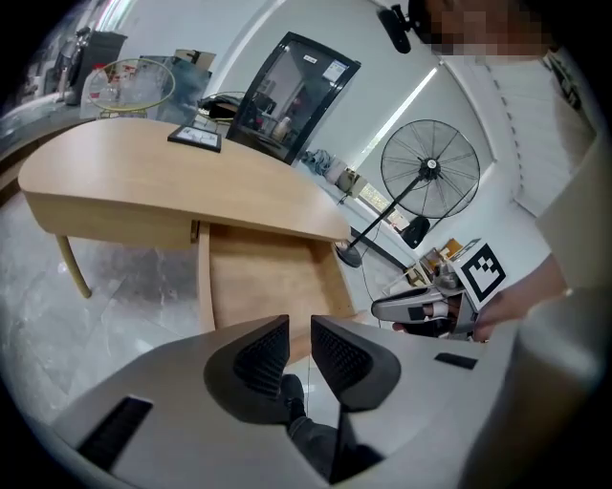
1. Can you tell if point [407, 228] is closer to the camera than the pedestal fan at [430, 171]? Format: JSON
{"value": false}
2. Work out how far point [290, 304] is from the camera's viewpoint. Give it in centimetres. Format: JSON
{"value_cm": 31.9}
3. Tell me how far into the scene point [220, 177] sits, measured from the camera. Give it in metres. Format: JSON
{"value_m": 0.268}
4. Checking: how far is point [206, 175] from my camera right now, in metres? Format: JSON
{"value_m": 0.244}
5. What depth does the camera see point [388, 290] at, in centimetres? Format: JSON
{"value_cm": 135.3}
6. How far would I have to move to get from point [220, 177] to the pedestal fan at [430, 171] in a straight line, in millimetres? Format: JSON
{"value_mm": 1324}
